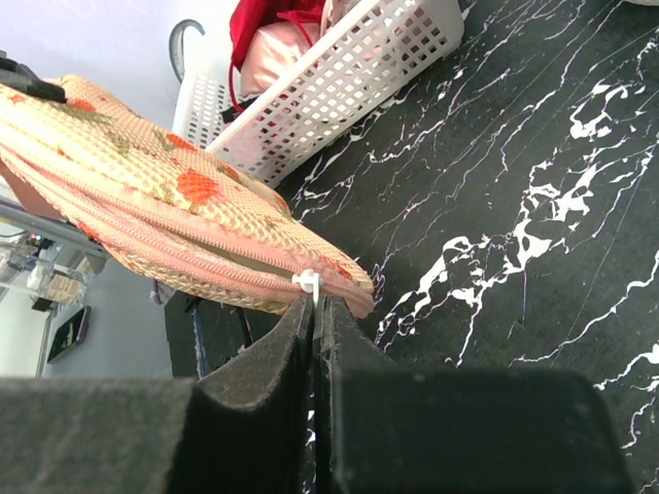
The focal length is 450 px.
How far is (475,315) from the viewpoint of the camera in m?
0.278

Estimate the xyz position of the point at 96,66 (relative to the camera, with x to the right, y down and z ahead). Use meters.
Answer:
(-0.370, -0.287, 0.716)

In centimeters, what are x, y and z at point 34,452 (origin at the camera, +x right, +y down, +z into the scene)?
(-2.0, 1.4, 3.0)

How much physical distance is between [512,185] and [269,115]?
21.9 centimetres

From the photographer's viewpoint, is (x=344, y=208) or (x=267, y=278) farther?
(x=344, y=208)

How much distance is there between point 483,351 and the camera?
265 millimetres

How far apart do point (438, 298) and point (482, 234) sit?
0.174 ft

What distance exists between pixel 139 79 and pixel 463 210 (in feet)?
2.117

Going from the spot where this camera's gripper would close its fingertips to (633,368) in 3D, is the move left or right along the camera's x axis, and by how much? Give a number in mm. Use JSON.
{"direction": "right", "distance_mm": 150}

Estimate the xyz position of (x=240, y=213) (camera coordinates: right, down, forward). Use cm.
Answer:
(-3.1, -1.2, 15.7)

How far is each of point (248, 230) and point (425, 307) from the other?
0.188m

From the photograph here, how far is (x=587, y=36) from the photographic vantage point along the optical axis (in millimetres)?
301

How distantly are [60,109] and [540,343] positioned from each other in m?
0.258

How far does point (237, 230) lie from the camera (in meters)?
0.151

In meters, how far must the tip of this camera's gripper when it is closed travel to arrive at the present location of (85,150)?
0.099

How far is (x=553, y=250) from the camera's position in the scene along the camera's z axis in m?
0.259

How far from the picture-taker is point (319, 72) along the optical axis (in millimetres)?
370

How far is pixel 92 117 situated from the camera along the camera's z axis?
186 millimetres

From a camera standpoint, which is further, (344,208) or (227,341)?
(227,341)

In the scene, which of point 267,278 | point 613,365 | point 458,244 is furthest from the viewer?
point 458,244

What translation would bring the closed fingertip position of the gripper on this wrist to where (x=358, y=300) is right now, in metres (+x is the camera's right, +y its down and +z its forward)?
(0.015, 0.000, 0.007)

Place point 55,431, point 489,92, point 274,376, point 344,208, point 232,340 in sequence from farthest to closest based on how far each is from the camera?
point 232,340
point 344,208
point 489,92
point 274,376
point 55,431

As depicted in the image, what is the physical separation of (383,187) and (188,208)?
0.256m

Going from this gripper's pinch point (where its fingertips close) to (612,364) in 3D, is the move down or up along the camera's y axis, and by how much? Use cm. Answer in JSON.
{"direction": "down", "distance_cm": 4.0}

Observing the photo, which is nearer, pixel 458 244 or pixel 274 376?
pixel 274 376

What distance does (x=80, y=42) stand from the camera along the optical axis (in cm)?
69.0

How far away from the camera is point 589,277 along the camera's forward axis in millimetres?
239
